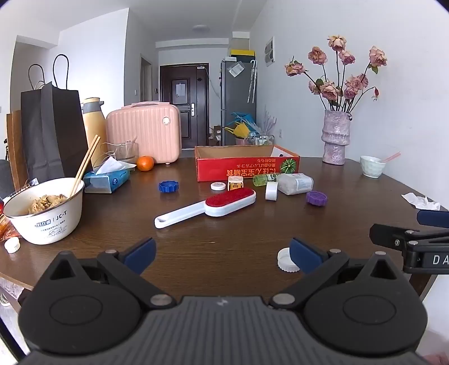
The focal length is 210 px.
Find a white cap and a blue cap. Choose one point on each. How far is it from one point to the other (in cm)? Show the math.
White cap: pixel (284, 260), depth ~ 27.7 cm
Blue cap: pixel (165, 186), depth ~ 53.4 cm
Gap in the image plane ~ 25.9 cm
Depth gap = 53.4 - 27.7 = 25.7 cm
Total distance = sqrt(gap in the image plane**2 + depth gap**2) = sqrt(25.9**2 + 25.7**2) = 36.5 cm
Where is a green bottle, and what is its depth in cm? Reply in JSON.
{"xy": [259, 180], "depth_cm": 58.0}
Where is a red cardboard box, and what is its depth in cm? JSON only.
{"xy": [217, 162], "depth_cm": 60.8}
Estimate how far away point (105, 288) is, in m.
0.06
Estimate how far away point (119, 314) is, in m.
0.05
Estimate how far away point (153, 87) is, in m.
4.04
